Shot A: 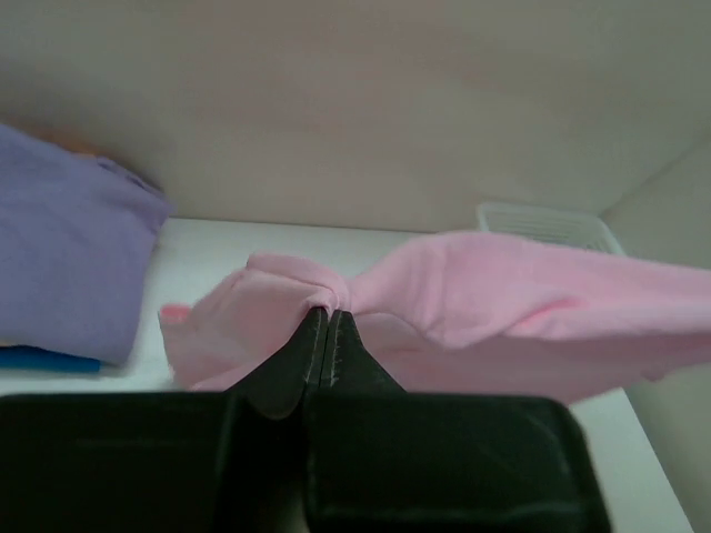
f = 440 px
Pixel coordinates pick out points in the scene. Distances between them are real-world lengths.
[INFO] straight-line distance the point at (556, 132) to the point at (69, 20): 64 cm
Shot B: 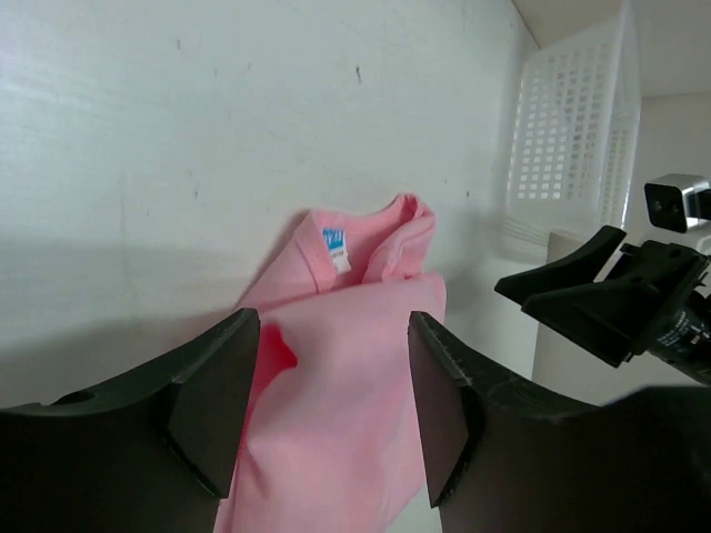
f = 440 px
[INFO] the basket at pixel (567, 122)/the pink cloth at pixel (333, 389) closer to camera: the pink cloth
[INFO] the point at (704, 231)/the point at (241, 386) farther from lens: the point at (704, 231)
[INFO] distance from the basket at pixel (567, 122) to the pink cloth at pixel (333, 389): 40 cm
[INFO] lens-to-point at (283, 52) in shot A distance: 48 cm
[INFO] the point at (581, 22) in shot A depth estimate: 50 cm
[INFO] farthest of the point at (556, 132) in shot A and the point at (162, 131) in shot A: the point at (556, 132) in shot A
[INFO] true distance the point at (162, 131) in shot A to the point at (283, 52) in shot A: 19 cm
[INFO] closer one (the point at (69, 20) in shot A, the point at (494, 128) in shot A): the point at (69, 20) in shot A
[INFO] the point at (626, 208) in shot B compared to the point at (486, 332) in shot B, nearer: the point at (486, 332) in shot B
